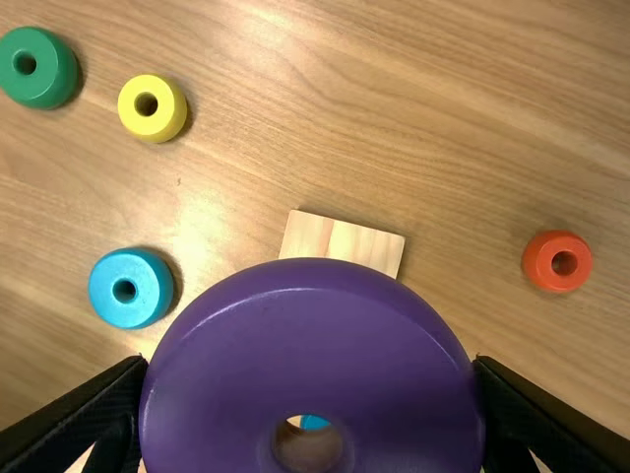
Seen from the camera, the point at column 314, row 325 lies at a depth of 3 inches.
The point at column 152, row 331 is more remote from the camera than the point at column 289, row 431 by 8 inches.
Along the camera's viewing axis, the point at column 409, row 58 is 11 inches out.
